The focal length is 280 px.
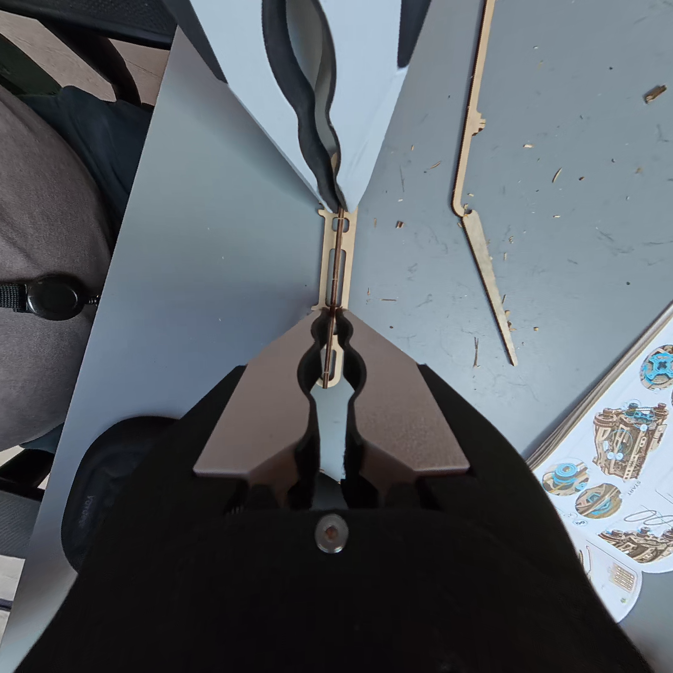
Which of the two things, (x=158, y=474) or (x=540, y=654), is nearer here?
(x=540, y=654)

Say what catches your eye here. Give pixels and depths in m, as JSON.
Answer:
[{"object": "strips", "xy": [337, 269], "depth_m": 0.149}]

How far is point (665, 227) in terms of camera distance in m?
0.160

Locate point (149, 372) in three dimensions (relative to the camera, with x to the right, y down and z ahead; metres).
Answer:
(-0.112, 0.021, 0.169)

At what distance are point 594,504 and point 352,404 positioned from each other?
223mm

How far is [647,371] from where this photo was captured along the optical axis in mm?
176

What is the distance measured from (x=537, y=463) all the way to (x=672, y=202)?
169 mm

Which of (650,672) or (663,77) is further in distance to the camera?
(663,77)

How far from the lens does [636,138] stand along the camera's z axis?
5.87 inches

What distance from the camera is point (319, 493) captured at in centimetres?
17.8

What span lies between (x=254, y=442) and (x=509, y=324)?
163mm

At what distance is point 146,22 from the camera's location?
0.703 feet

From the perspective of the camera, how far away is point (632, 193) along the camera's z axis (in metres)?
0.155

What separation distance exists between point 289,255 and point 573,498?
0.799ft

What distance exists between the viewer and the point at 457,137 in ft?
0.481

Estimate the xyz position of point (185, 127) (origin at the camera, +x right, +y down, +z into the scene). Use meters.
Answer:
(-0.076, -0.105, 0.141)

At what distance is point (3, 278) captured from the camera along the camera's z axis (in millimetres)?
181

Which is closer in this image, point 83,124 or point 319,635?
point 319,635
